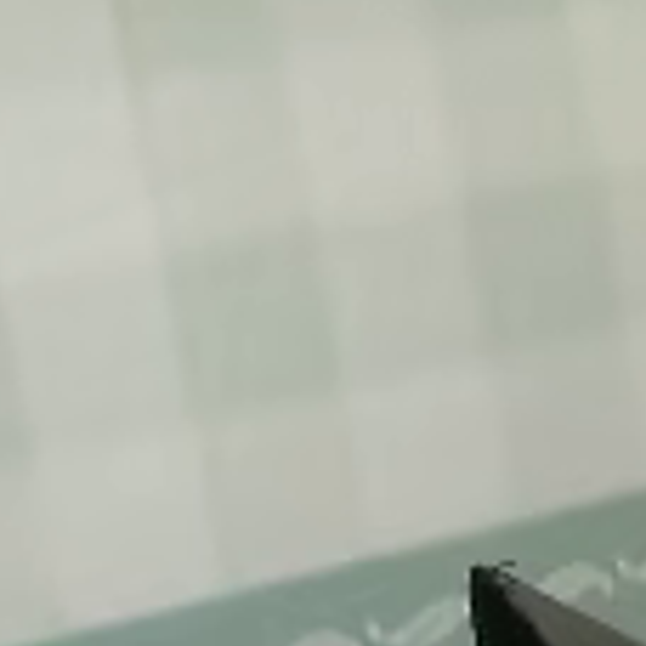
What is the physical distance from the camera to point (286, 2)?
33.6cm

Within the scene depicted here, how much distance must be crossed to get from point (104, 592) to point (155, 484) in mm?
28

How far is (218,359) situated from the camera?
328mm

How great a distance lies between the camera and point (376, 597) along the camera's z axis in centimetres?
33.8

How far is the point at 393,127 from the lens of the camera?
344 mm

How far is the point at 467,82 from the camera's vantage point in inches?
13.79

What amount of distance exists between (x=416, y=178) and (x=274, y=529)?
0.310 ft

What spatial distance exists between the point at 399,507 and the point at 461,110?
101 millimetres

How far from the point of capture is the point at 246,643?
12.86 inches

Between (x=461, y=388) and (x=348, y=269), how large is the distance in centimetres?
4.2

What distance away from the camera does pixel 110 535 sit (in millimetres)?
318

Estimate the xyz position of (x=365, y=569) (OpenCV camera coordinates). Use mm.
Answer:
(11, 61, 337)

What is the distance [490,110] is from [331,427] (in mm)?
90

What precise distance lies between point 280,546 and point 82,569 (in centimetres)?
4.9

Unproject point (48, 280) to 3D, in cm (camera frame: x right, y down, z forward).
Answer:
(-6.4, -1.0, 31.6)

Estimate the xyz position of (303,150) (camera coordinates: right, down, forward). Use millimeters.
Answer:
(-5, -42, 336)

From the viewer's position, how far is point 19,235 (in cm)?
31.5

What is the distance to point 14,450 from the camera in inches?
12.29
